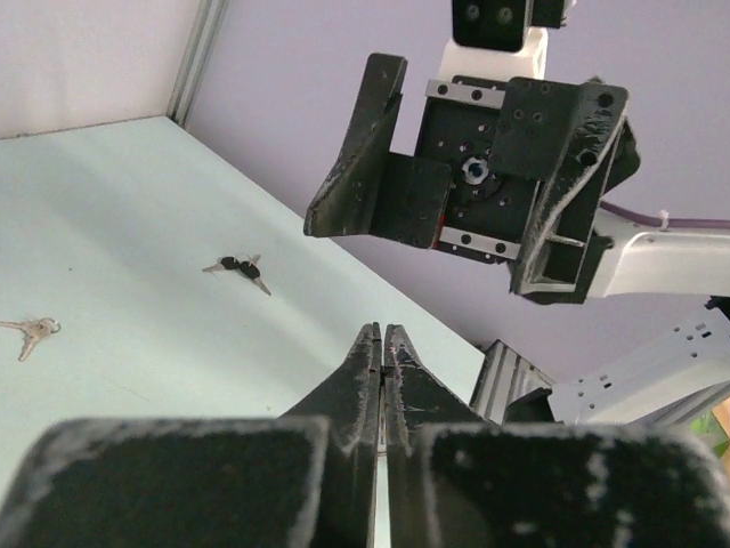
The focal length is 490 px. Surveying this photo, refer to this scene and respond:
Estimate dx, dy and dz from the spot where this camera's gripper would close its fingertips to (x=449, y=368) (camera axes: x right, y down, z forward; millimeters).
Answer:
(125, 126, 601)

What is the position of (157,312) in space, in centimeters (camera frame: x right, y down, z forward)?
(-23.3, 4.3, 56.6)

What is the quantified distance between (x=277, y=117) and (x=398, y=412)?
856 millimetres

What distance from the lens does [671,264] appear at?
1.194ft

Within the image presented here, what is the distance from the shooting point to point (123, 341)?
0.517m

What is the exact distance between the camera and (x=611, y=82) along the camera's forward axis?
2.145 ft

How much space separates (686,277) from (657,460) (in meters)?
0.413

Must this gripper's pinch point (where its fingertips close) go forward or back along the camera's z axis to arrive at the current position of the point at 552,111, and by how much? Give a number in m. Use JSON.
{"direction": "forward", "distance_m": 0.096}

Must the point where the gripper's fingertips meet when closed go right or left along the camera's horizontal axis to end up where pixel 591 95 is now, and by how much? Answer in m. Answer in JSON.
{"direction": "right", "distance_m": 0.102}

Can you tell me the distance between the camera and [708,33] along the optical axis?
59.4 centimetres

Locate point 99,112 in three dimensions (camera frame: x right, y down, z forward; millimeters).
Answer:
(-407, -248, 772)

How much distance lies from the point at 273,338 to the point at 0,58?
457mm

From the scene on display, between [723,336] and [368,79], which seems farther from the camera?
[723,336]

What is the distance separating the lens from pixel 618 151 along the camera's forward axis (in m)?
0.311

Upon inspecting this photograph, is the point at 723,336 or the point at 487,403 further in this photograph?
the point at 487,403

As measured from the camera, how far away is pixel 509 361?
0.839 meters

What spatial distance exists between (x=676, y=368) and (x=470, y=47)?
36.8 centimetres

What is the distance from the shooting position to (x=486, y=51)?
27.1cm

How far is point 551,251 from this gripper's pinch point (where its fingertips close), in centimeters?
12.1

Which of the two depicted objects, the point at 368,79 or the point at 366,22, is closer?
the point at 368,79

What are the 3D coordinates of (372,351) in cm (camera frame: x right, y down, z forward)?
(0.2, 1.8, 11.7)

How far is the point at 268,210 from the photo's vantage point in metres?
0.827

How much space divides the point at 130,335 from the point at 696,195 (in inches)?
29.49

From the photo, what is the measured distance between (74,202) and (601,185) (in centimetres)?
62.2

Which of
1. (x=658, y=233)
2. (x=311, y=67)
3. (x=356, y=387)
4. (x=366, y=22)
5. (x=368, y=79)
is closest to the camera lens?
(x=356, y=387)

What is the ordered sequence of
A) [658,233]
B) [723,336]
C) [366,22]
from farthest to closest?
1. [366,22]
2. [723,336]
3. [658,233]

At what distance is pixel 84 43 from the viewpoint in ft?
2.216
